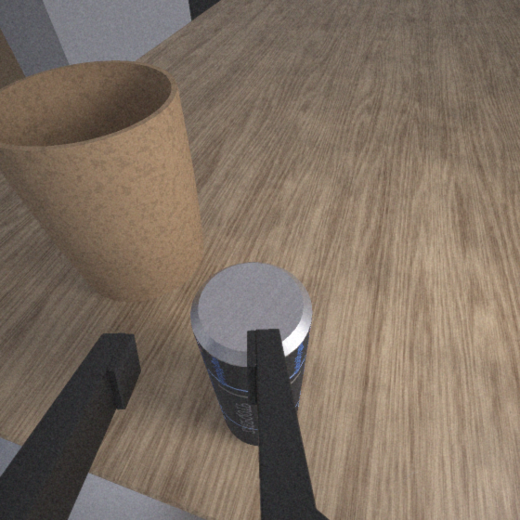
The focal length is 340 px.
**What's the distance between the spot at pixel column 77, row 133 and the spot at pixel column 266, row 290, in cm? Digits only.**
25.4

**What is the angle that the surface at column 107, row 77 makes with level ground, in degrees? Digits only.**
90

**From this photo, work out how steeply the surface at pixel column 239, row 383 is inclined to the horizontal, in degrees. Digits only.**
90

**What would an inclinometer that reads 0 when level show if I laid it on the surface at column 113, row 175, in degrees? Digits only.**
90

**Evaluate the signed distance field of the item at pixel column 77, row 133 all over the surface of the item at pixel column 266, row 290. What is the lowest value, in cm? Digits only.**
10.0

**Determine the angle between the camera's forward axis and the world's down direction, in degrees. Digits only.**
41

